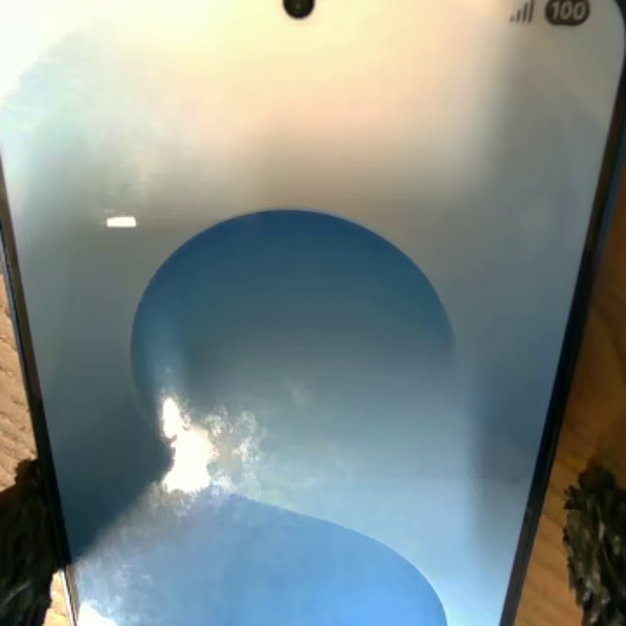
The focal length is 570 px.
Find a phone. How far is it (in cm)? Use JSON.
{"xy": [303, 176], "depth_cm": 6.7}
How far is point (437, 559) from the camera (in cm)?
8.8
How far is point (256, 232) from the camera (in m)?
0.069
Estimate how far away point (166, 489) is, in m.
0.084
